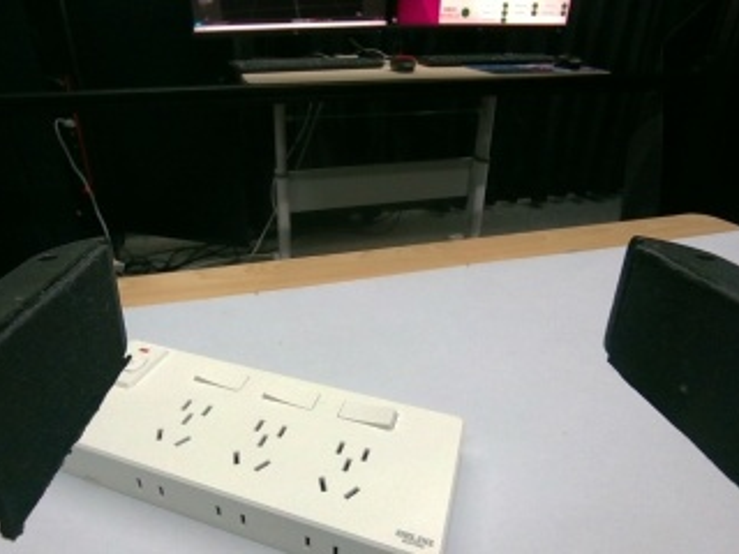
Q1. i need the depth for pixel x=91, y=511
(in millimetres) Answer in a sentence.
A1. Looking through the camera, pixel x=91, y=511 is about 226 mm away.

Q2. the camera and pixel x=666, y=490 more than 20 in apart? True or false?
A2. False

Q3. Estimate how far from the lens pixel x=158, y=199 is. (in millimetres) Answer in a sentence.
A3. The distance from the camera to pixel x=158, y=199 is 1829 mm.

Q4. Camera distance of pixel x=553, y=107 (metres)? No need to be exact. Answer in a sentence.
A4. The estimated depth of pixel x=553, y=107 from the camera is 2.58 m.

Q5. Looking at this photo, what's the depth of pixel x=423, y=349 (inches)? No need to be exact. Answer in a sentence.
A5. In camera coordinates, pixel x=423, y=349 has a depth of 14 in.

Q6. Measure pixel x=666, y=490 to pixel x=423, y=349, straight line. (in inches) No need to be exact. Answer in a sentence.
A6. Pixel x=423, y=349 lies at a distance from pixel x=666, y=490 of about 6 in.

